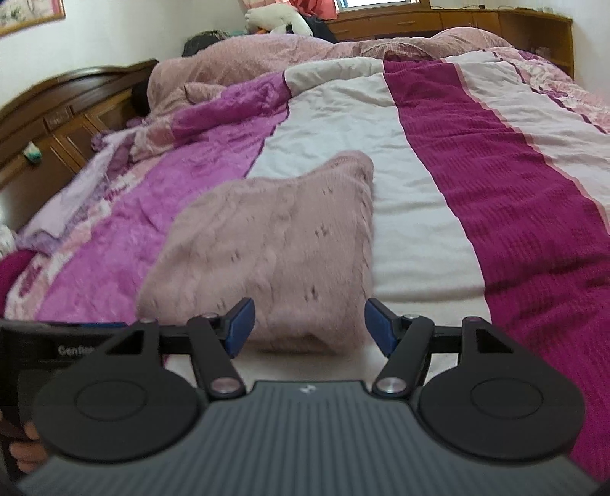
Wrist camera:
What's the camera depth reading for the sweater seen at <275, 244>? 22.6 cm
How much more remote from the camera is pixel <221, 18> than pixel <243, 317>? 204.9 cm
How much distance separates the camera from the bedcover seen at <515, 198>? 25.3 cm
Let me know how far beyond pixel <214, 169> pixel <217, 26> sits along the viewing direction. 163.2 cm
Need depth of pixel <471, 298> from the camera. 19.6 cm
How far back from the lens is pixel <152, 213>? 47.6 cm
